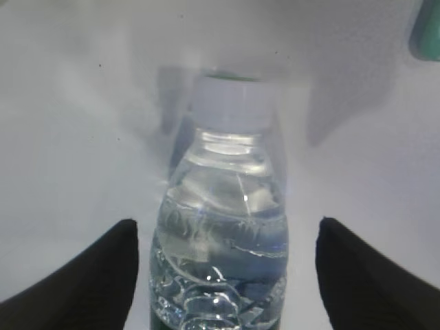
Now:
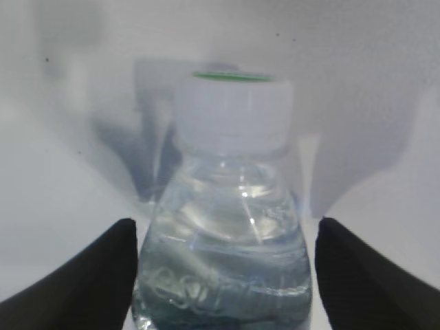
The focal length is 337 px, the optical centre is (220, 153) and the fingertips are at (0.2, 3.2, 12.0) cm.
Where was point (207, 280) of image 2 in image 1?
[209, 246]
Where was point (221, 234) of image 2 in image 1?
[220, 205]
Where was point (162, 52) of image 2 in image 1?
[181, 61]
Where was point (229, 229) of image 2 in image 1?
[227, 201]
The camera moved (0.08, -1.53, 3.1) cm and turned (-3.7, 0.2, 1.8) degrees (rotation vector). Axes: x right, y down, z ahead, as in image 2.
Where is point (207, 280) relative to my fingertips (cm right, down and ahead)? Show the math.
Match in image 1: (209, 246)
Lens distortion: small
With the camera's turn undone = (209, 246) rotated by (3.7, -0.2, -1.8) degrees = (211, 223)
Shift in y = 223 - 280 = -57 px
Pixels from centre = 223 - 153 = 70 px
Depth = (focal length * move down - pixels from centre * move ahead) / shift = (337 * (-1.53) - 70 * 3.1) / (-57) = (-515.61 - 217) / (-57) = -732.61 / (-57) = 12.9 cm
Right of the camera = (x - centre x) * depth / focal length = (207 - 220) * 12.9 / 337 = -0.5 cm
Down from the camera = (y - centre y) * depth / focal length = (280 - 153) * 12.9 / 337 = 4.9 cm
From the fingertips = (right, down, depth) - fingertips = (-0.5, 4.9, 12.9) - (0.2, 3.2, 12.0) = (-0.7, 1.7, 0.9) cm
If I closed now, would that point be between the fingertips? no
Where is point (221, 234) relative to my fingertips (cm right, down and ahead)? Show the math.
Match in image 1: (220, 205)
Lens distortion: small
With the camera's turn undone = (220, 205) rotated by (3.7, -0.2, -1.8) degrees = (220, 183)
Shift in y = 183 - 234 = -51 px
Pixels from centre = 183 - 153 = 30 px
Depth = (focal length * move down - pixels from centre * move ahead) / shift = (337 * (-1.53) - 30 * 3.1) / (-51) = (-515.61 - 93) / (-51) = -608.61 / (-51) = 11.9 cm
Right of the camera = (x - centre x) * depth / focal length = (221 - 220) * 11.9 / 337 = 0.0 cm
Down from the camera = (y - centre y) * depth / focal length = (234 - 153) * 11.9 / 337 = 2.9 cm
From the fingertips = (right, down, depth) - fingertips = (0.0, 2.9, 11.9) - (0.2, 3.2, 12.0) = (-0.2, -0.3, -0.1) cm
If I closed now, would that point be between the fingertips? yes
